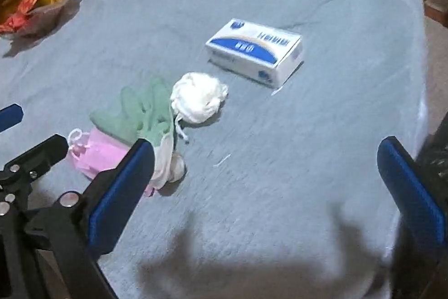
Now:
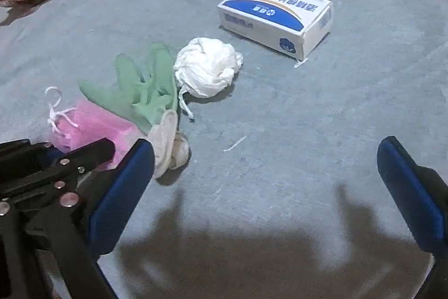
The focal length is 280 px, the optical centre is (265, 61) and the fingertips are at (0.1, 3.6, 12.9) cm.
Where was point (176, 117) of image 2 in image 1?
[173, 139]
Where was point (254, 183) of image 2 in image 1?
[238, 191]
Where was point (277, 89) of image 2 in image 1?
[257, 114]
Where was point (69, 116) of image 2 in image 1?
[82, 143]
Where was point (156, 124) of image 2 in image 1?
[156, 146]
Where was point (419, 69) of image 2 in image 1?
[380, 91]
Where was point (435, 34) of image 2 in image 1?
[397, 58]
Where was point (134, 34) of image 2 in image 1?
[135, 68]
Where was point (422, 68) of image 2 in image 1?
[383, 90]
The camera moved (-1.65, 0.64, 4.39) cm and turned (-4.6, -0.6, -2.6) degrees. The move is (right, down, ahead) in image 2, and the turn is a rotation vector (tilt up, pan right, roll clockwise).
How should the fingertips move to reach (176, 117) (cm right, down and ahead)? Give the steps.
Match in image 1: (173, 139)
Lens distortion: small
Corrected for the turn = (173, 139) rotated by (4.6, 0.6, 2.6) degrees = (175, 111)
Disparity in y = 111 - 117 = -6 px, too small to triangulate
Estimated depth ≈ 18.1 cm
Right of the camera ≈ -6.1 cm
Down from the camera ≈ 3.9 cm
From the fingertips = (right, down, depth) - fingertips = (-6.1, 3.9, 18.1) - (0.1, 3.6, 12.9) = (-6.2, 0.3, 5.2) cm
Between the fingers? no
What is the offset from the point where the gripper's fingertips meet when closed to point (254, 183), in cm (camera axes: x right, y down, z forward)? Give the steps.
Match in image 1: (238, 191)
Lens distortion: too large to triangulate
Estimated depth ≈ 16.9 cm
Right of the camera ≈ -0.7 cm
Down from the camera ≈ 8.0 cm
From the fingertips = (right, down, depth) - fingertips = (-0.7, 8.0, 16.9) - (0.1, 3.6, 12.9) = (-0.8, 4.4, 4.0) cm
Between the fingers? no
